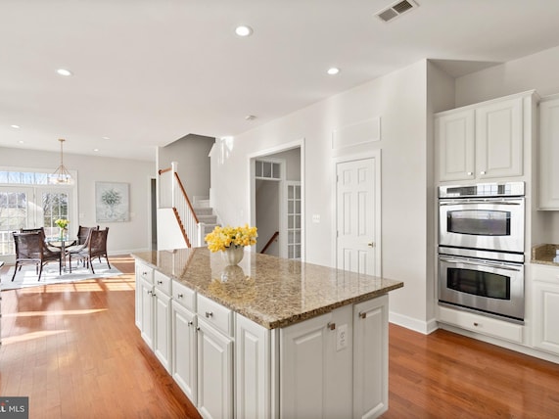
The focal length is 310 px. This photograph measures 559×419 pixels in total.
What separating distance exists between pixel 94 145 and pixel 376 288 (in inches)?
307

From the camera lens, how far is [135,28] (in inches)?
103

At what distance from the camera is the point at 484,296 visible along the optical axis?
10.2 feet

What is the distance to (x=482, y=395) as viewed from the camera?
2.26 metres

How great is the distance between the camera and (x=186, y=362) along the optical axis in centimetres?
208

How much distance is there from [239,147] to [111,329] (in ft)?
13.5

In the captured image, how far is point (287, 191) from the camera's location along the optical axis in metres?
6.95

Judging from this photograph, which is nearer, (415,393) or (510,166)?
(415,393)

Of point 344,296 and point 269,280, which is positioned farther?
point 269,280

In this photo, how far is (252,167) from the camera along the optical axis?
611 cm

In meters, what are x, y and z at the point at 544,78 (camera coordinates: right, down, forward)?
(2.69, -1.33, 3.15)

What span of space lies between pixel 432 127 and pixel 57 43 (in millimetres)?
3866

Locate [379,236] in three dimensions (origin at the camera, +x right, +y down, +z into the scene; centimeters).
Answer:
(122, 33, 377)

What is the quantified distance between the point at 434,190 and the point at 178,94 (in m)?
3.47

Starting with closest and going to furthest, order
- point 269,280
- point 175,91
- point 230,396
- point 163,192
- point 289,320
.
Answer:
point 289,320 < point 230,396 < point 269,280 < point 175,91 < point 163,192

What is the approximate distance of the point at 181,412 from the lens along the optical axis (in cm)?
207

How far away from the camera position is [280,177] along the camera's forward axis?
6.89m

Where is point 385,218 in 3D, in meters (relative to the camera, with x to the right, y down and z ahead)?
(1.28, 0.11, 3.73)

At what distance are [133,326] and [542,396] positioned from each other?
3.86 metres

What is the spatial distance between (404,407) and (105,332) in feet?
10.2

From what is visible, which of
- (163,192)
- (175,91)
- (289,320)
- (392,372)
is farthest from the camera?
(163,192)

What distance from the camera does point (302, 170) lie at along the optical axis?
4.82 m
